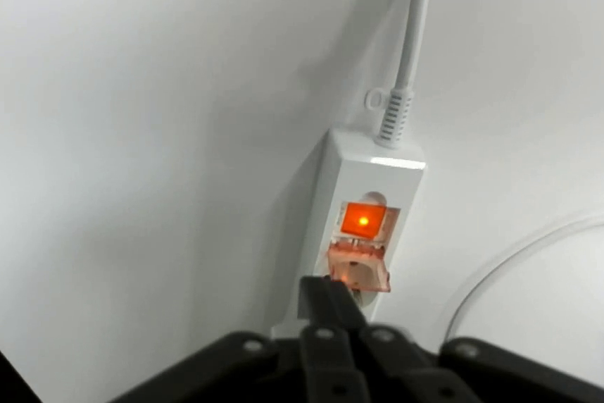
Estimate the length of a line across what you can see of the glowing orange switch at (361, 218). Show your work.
Physical span ≈ 2.1 cm
Endpoints: (344, 214), (380, 223)
Apparent span = √((380 - 344)² + (223 - 214)²) = 37 px
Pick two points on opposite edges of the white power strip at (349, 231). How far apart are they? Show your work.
Physical span ≈ 5.3 cm
Endpoints: (309, 222), (397, 243)
Apparent span = √((397 - 309)² + (243 - 222)²) = 90 px
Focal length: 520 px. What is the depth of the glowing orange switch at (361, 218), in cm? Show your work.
Depth = focal length × physical span / apparent span = 520 × 2.1 / 37 = 29.5 cm
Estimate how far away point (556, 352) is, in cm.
38.6
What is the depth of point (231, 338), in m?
0.123
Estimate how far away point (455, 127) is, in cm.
29.1
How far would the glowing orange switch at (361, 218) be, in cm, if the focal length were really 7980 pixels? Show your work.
Depth = focal length × physical span / apparent span = 7980 × 2.1 / 37 = 452.9 cm
